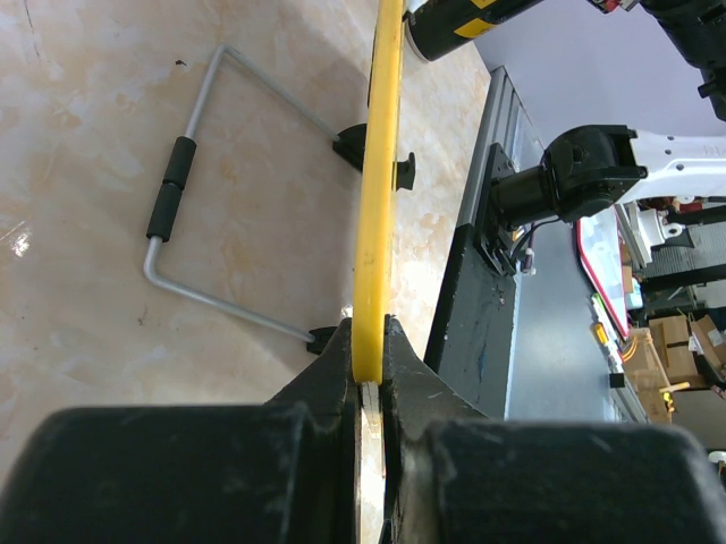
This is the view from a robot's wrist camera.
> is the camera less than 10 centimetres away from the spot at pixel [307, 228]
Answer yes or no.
No
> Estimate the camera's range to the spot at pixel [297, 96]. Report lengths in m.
It's roughly 0.303 metres from the lens.
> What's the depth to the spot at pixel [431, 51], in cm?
The depth is 46.8 centimetres.
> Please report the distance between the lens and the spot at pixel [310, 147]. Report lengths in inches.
11.9 inches, roughly.
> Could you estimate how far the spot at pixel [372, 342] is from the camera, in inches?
Close to 3.4 inches.
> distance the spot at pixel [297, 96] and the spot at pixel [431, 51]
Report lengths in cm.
Straight line: 23.2 centimetres.
